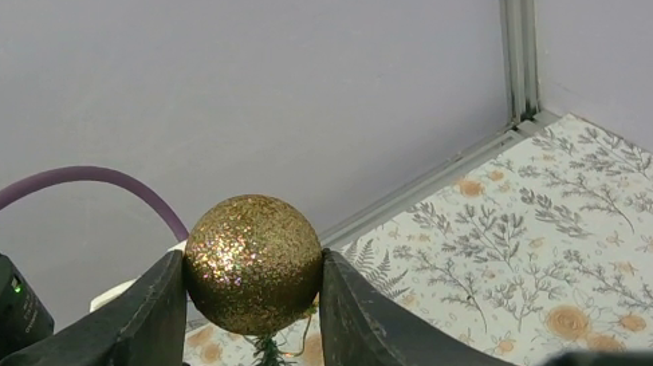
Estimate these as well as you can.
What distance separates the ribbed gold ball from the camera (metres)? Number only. 0.128
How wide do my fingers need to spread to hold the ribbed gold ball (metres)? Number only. 0.035
